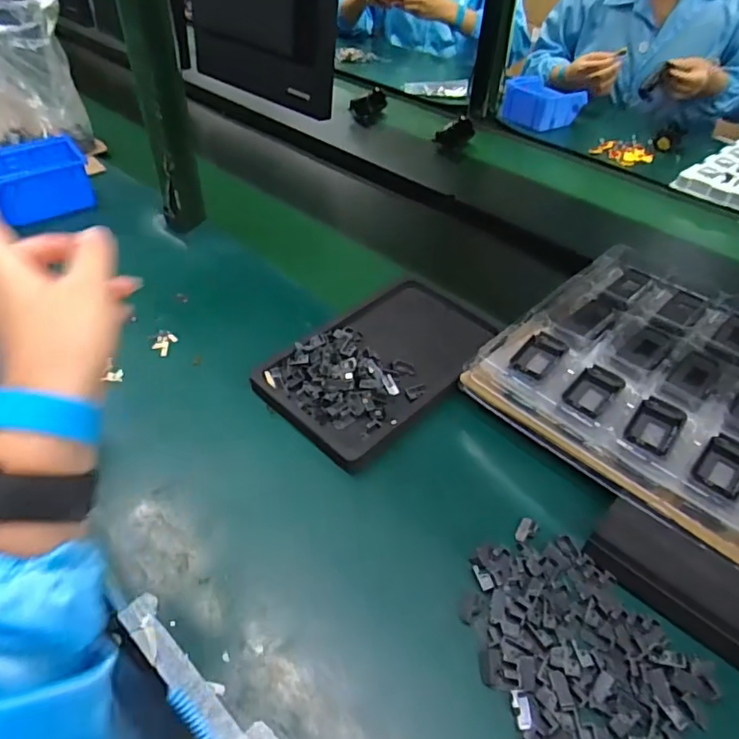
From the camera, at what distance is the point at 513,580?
0.432m

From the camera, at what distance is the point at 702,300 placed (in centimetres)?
62.2

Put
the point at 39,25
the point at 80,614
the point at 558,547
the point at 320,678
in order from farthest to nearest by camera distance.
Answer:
1. the point at 39,25
2. the point at 558,547
3. the point at 320,678
4. the point at 80,614

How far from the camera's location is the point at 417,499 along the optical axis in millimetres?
493

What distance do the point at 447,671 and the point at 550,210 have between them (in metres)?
0.868

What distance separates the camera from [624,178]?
1.064 meters

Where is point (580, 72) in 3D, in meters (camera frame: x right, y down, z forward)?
(0.435, -0.611, 1.160)

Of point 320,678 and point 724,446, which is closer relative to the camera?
point 320,678

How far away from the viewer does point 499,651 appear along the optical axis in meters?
0.397

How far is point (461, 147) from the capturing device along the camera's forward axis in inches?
41.98

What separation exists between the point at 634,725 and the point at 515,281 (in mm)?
565

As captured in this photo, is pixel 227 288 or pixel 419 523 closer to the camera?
pixel 419 523

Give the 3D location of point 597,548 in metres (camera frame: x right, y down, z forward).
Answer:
(0.177, 0.139, 0.437)

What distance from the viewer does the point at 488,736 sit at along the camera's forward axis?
0.367 meters

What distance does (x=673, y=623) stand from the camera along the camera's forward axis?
1.353ft

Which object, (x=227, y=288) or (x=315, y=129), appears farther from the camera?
(x=315, y=129)

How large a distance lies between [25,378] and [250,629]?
0.246m

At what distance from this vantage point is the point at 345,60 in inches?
59.00

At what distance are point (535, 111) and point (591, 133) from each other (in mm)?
328

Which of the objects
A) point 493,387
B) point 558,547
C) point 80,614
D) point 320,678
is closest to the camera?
point 80,614

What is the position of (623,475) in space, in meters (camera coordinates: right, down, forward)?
(0.205, 0.086, 0.455)

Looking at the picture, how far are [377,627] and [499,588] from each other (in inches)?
3.78

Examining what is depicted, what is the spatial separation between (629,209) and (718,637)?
90.2 centimetres
